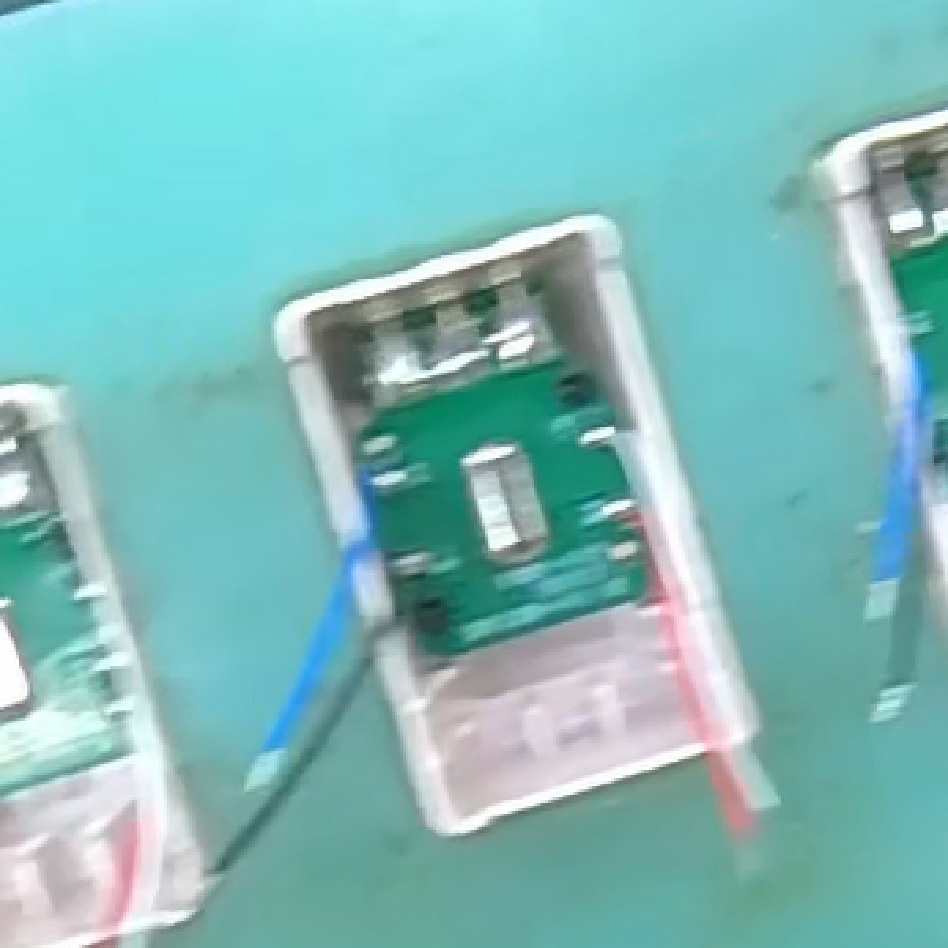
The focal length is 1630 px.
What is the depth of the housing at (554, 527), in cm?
9.5
